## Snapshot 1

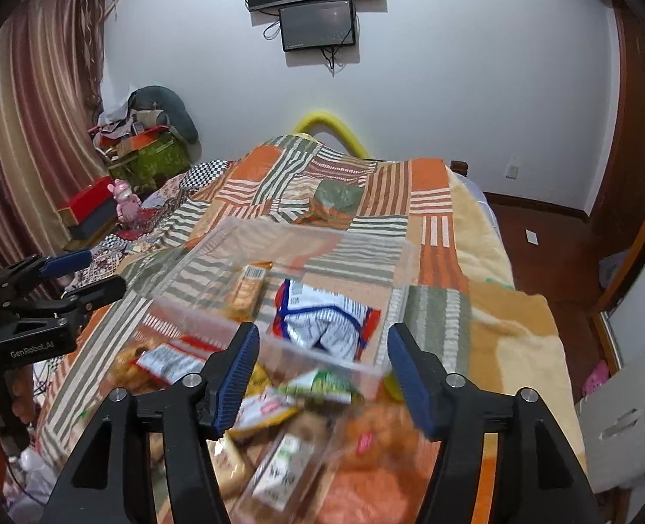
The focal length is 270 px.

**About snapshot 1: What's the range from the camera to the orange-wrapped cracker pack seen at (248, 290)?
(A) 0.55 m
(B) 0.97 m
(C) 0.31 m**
C

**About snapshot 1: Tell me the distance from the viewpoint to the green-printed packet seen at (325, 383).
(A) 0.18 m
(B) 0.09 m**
A

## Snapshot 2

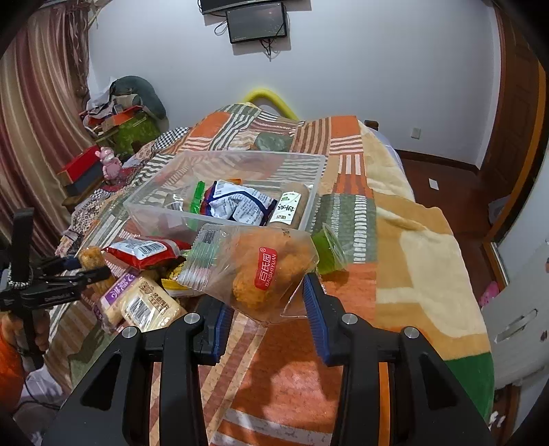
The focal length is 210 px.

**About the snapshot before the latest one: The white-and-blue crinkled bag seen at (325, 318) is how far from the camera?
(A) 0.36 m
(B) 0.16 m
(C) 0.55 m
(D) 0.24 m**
D

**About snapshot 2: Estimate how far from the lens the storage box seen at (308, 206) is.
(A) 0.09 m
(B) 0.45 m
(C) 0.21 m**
C

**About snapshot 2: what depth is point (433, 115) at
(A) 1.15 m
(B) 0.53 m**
A

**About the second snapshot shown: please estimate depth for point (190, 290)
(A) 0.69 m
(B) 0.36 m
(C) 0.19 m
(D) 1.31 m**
C

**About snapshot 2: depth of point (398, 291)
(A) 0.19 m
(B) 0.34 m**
A

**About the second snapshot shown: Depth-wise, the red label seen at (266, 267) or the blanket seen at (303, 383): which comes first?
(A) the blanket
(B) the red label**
B

